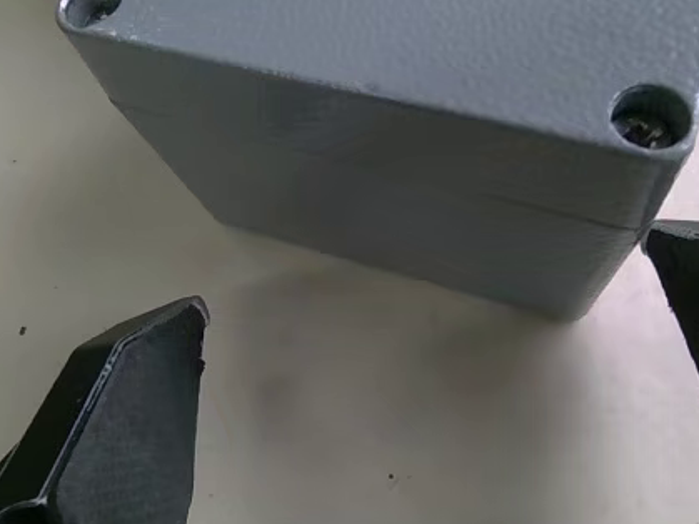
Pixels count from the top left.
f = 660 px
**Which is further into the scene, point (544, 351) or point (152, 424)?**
Point (544, 351)

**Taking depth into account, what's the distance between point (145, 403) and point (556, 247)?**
About 57 millimeters

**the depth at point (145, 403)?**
About 81 millimeters

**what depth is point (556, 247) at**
About 89 millimeters

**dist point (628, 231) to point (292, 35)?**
About 46 millimeters

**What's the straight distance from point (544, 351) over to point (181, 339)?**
About 64 millimeters

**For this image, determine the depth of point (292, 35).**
About 75 millimeters

